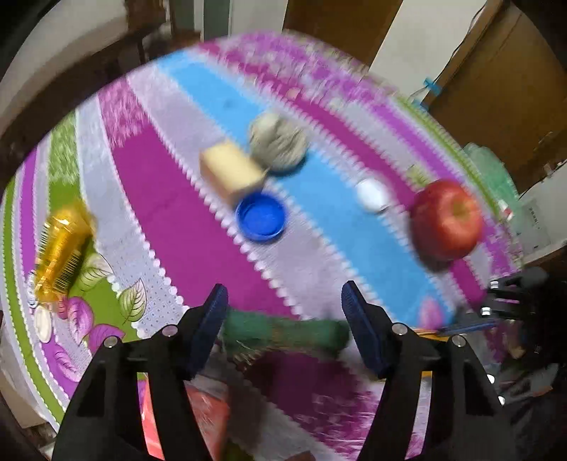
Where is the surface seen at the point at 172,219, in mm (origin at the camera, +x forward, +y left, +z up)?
(151, 87, 12)

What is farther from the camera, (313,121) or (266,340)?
(313,121)

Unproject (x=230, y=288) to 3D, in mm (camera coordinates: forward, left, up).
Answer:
(142, 37, -36)

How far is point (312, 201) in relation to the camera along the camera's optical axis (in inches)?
6.87

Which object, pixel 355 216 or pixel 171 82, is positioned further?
pixel 171 82

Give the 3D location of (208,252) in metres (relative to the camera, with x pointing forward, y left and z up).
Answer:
(0.148, 0.055, -0.013)

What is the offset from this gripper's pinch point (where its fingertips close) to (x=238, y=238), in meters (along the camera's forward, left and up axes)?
(0.024, 0.034, 0.033)

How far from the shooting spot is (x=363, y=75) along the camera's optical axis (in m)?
0.284

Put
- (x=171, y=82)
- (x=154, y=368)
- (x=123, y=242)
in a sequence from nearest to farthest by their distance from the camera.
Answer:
(x=154, y=368)
(x=123, y=242)
(x=171, y=82)

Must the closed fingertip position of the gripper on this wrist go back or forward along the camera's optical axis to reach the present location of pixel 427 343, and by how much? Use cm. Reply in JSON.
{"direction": "back", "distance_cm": 7.2}

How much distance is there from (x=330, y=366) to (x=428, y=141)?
31.1 cm

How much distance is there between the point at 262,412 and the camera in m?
0.113

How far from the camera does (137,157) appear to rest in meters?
0.166

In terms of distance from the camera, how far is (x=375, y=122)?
23.1 centimetres

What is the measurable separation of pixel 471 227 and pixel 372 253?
0.089 m

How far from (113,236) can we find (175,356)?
5.24 inches

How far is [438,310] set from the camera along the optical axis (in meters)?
0.158

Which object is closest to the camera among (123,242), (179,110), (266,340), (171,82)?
(266,340)

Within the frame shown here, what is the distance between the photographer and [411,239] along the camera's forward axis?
17.8 cm

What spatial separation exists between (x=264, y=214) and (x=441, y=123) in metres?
1.673

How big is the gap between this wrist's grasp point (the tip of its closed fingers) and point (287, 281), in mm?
19

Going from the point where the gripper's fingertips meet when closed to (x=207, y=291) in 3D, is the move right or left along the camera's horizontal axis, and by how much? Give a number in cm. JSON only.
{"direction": "left", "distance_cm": 5.3}

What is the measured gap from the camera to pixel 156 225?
0.485 ft

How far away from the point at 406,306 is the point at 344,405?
0.095m

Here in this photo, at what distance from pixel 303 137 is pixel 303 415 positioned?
0.219m

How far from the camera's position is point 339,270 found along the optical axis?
0.158 m

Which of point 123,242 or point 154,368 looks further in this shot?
point 123,242
